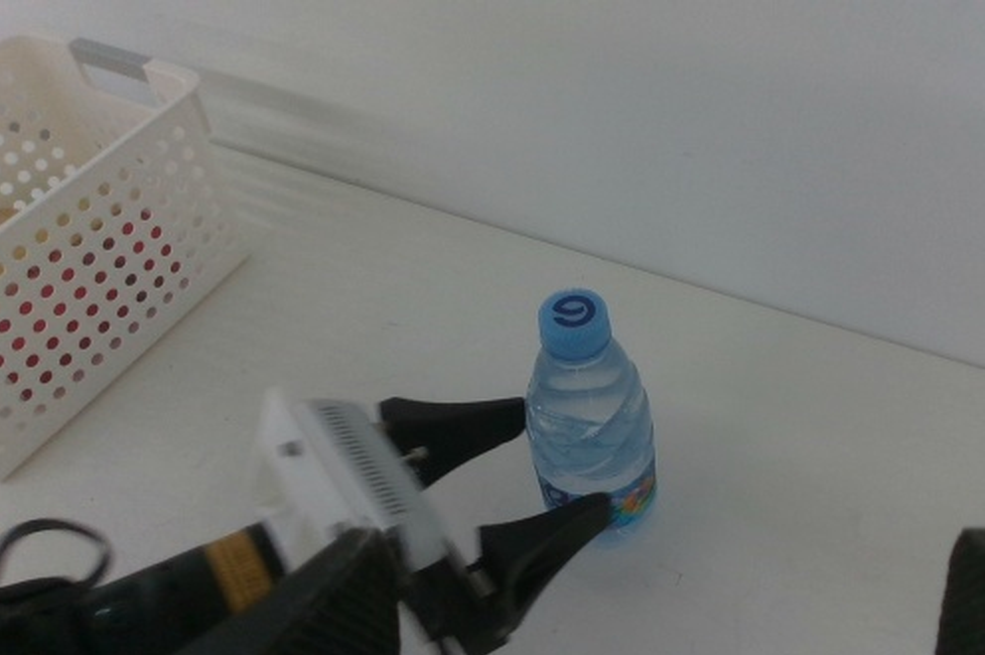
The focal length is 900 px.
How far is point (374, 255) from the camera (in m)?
0.670
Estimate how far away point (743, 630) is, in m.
0.463
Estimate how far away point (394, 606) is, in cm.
12.0
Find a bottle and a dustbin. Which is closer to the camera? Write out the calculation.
Bottle: pixel (592, 415), depth: about 41.4 cm
Dustbin: pixel (84, 237), depth: about 52.6 cm
Comparison: 41.4 < 52.6
Closer to the camera: bottle
